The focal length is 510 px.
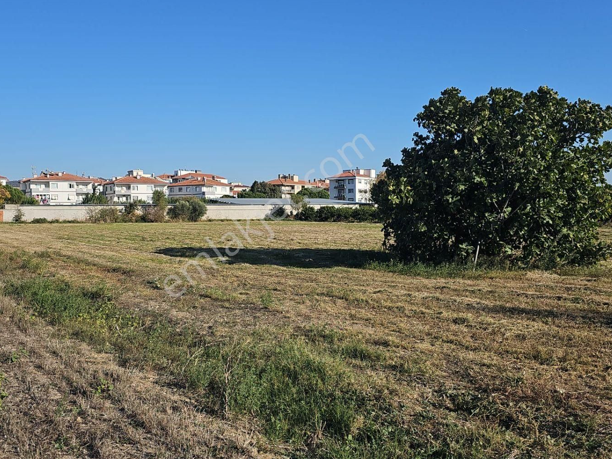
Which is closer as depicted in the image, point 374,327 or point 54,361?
point 54,361

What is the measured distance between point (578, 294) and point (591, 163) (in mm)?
5185

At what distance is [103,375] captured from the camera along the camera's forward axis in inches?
227

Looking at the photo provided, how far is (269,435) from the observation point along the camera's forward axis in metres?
4.48

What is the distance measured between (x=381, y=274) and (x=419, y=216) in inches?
81.1

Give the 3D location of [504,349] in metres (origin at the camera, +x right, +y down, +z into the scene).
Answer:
(2.62, 1.58, 6.95)

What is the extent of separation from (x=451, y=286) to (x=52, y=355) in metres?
8.84

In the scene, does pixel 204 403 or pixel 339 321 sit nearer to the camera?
pixel 204 403

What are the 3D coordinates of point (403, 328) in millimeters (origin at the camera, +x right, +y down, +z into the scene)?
(1508, 1546, 8133)

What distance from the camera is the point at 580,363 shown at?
20.8ft

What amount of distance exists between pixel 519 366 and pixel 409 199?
28.7 feet

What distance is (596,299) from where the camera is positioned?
412 inches

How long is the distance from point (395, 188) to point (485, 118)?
3.24 metres

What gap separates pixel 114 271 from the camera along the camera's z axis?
48.7ft

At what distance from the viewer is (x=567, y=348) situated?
23.0 feet

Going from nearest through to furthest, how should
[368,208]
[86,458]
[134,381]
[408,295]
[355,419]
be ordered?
[86,458] < [355,419] < [134,381] < [408,295] < [368,208]

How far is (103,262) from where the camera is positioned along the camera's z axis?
1675 centimetres

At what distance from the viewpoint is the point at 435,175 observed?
15.0 metres

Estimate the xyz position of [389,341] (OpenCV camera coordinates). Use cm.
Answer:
(116, 157, 725)

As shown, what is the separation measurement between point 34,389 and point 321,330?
13.3 feet

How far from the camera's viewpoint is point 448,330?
26.4 feet

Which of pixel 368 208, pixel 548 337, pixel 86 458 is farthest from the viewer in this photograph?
pixel 368 208

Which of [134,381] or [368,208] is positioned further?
[368,208]
